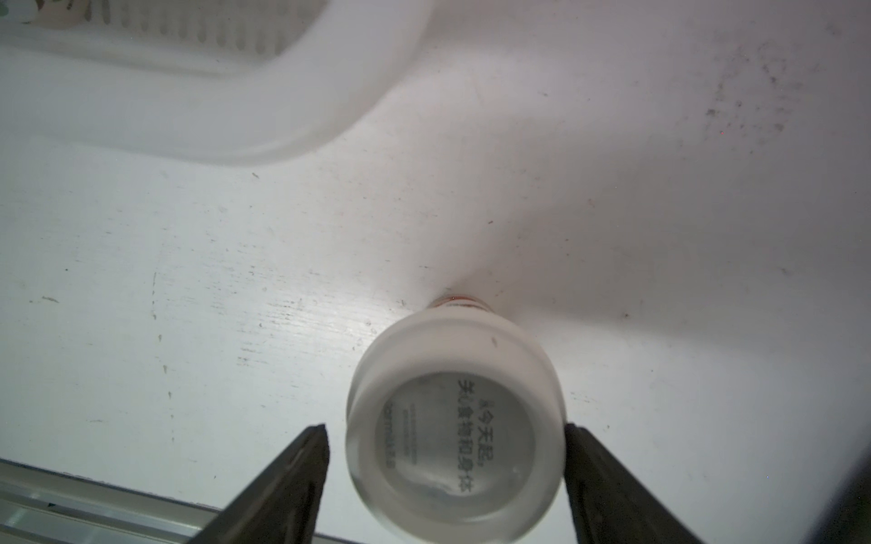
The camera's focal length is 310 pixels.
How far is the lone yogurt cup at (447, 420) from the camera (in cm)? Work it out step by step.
Real size ~ 6.2 cm
Edges: (345, 420), (565, 420)
Size in pixels = 565 - 345 = 220 px
Depth = focal length * real size / size in pixels = 310 * 6.2 / 220 = 8.7 cm
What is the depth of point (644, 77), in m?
0.13
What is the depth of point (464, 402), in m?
0.09
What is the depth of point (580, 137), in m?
0.14
